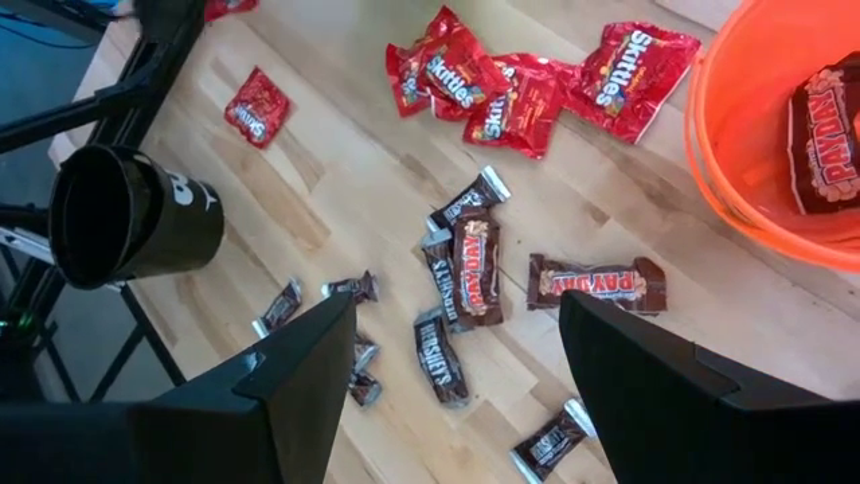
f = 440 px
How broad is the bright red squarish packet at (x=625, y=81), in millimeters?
I'd say 62mm.
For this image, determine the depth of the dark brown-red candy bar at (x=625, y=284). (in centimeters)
Depth: 29.9cm.
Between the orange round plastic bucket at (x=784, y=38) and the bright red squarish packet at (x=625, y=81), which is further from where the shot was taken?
The bright red squarish packet lies farther out.
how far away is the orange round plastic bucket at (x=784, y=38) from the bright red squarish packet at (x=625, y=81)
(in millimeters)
Looks like 95mm.
